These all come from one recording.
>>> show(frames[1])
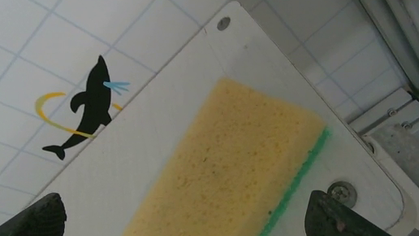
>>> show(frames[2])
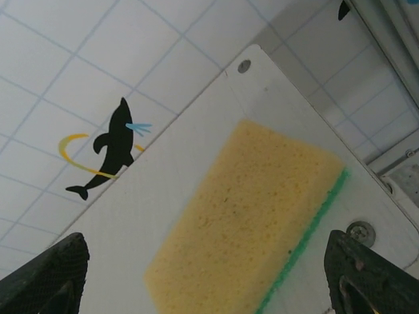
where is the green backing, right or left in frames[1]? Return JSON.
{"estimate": "right"}

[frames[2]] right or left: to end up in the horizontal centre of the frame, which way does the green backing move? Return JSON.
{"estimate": "left"}

